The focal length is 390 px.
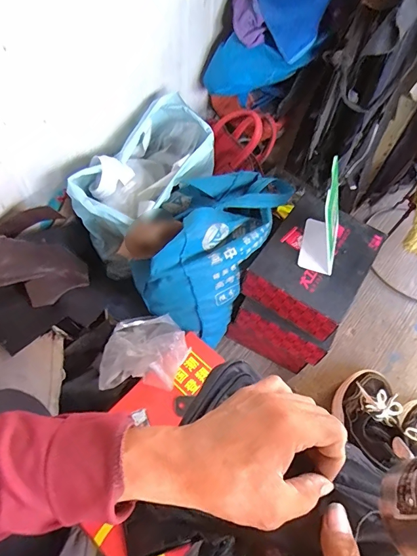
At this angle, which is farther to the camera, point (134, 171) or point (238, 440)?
point (134, 171)

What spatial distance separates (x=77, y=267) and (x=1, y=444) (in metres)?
0.403

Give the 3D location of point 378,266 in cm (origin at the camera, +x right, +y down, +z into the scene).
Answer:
(40.2, -2.7, 91.3)

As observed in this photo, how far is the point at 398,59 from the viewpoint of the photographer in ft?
1.849

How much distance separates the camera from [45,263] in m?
0.612

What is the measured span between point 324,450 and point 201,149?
1.742ft

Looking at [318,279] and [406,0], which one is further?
[318,279]

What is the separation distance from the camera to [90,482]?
258 mm

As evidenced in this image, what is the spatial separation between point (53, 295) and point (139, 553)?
38.2cm

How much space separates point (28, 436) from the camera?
276 millimetres

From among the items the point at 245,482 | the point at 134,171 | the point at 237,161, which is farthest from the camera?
the point at 237,161

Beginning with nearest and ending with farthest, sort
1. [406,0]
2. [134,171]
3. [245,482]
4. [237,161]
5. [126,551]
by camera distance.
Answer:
[245,482] → [406,0] → [126,551] → [134,171] → [237,161]

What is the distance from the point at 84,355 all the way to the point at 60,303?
0.302ft

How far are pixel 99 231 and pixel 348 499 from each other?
59.1 cm

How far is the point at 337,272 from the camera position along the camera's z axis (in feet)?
2.091

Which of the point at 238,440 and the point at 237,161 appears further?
the point at 237,161

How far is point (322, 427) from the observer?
0.916ft

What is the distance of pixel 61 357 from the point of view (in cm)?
61.7

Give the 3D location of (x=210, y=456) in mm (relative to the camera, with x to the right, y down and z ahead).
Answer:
(2, 121, 263)

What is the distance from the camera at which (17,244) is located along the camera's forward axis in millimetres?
595

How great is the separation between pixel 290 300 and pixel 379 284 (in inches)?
15.18

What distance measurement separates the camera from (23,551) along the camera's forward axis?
0.344 meters

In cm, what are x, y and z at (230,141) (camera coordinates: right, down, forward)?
(4.9, -30.1, 85.6)
